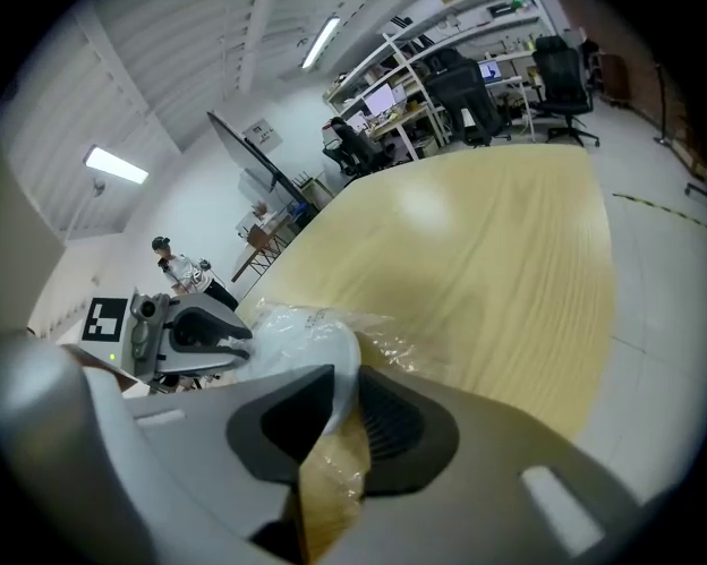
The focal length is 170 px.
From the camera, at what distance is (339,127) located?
1.618 metres

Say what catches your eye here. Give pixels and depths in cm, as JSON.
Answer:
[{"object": "bag", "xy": [388, 333], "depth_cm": 13.6}]

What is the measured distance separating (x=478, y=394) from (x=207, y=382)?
3467 mm

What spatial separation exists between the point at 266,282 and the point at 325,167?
10.546 feet

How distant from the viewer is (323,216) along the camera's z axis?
1.562ft

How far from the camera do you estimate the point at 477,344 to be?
9.1cm

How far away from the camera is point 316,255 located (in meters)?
0.325

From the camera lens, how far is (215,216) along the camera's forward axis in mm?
2152

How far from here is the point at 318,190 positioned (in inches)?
108.00

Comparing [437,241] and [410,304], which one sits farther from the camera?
[437,241]

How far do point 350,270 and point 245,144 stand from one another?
4.288 feet

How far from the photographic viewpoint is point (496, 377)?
73mm

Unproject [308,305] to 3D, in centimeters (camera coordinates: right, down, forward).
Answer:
(-6.3, 3.2, 23.4)

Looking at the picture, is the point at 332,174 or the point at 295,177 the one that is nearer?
the point at 295,177

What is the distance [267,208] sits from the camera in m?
2.031

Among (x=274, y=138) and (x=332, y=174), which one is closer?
(x=274, y=138)

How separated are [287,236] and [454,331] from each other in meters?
2.704

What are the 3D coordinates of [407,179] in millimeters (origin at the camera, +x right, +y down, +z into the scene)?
(107, -204, 302)
